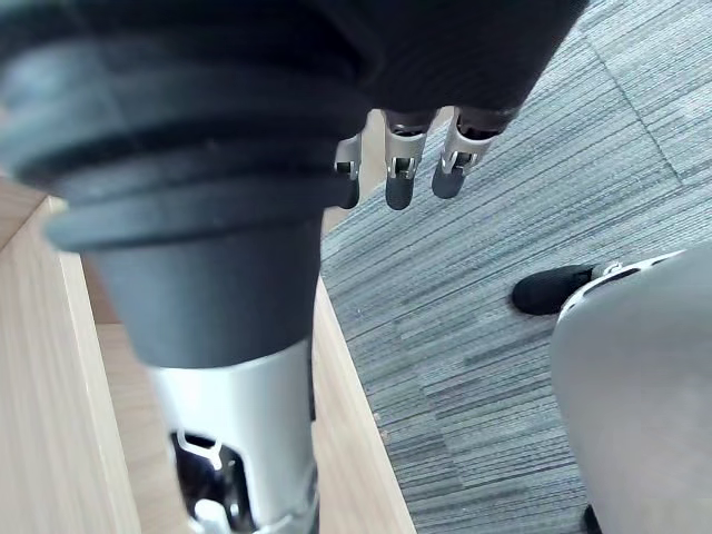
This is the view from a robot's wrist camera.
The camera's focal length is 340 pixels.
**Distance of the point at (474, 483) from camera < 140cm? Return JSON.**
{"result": true}

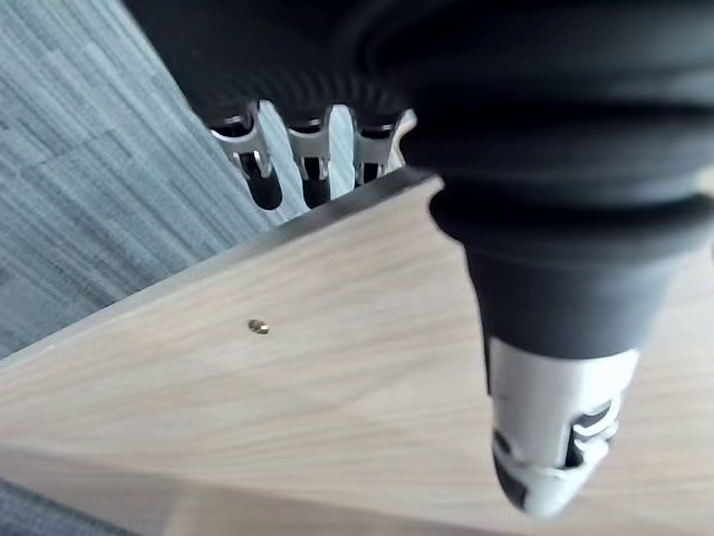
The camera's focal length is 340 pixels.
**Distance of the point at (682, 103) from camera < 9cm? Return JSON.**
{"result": true}

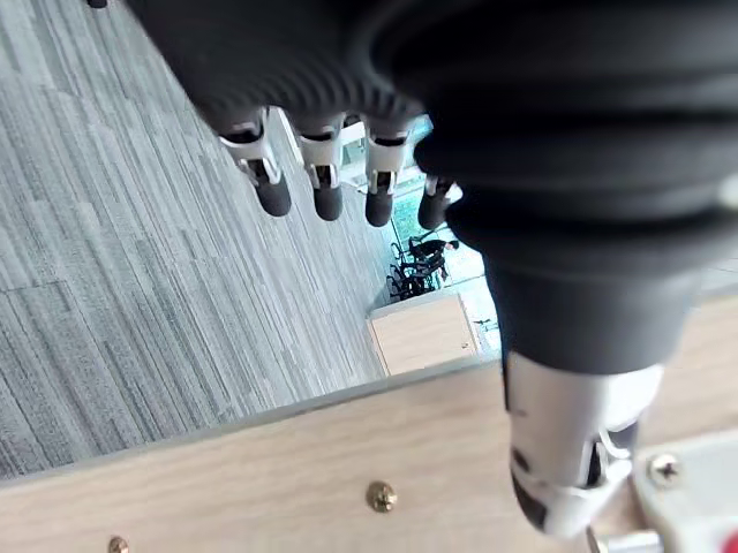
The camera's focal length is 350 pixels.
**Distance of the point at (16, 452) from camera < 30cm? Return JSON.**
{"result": false}

